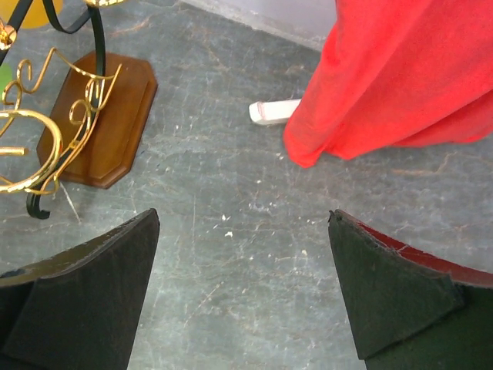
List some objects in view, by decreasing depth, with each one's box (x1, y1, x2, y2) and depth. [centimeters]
- brown wooden plaque: [37, 52, 157, 189], 43.1 cm
- red cloth: [284, 0, 493, 167], 28.7 cm

